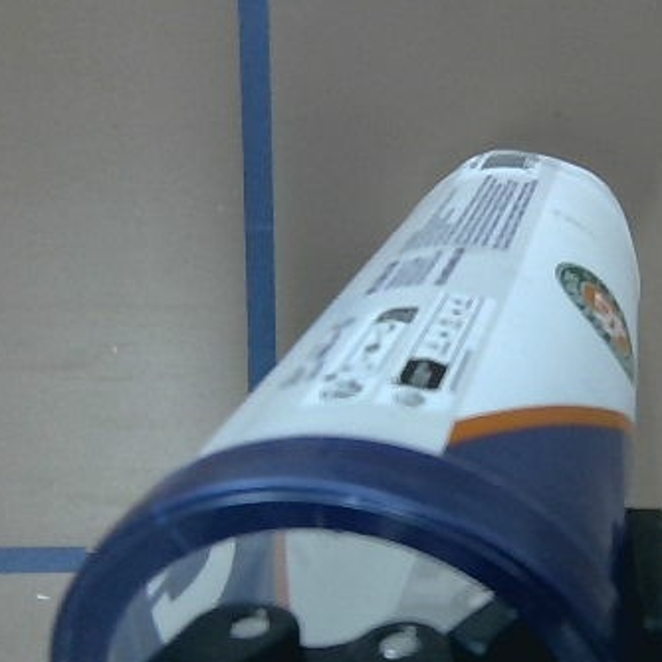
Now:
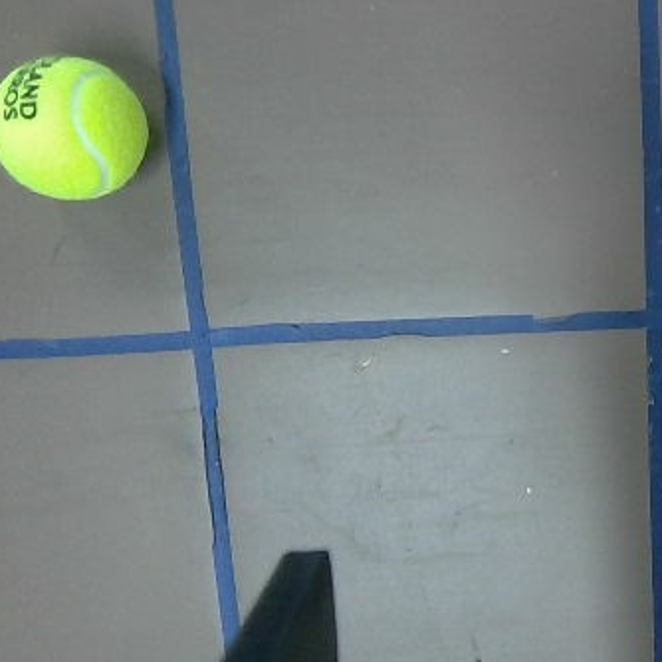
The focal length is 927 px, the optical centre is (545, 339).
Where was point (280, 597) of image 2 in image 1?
on the gripper
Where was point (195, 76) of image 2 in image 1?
out of view
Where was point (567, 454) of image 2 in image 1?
out of view
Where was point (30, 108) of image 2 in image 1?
out of view
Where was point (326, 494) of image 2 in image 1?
out of view
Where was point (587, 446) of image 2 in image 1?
out of view
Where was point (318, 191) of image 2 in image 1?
out of view
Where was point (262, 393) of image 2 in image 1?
out of view
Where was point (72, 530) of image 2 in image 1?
out of view
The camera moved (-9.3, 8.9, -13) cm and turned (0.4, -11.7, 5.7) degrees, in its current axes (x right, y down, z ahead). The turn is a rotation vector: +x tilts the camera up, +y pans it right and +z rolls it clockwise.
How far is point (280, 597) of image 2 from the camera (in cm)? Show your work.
Match in image 1: it moves with the camera, so can't triangulate
Depth by eye ≈ 12.7 cm
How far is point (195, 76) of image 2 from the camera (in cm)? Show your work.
Match in image 1: out of view, so can't triangulate
Depth by eye ≈ 46.6 cm
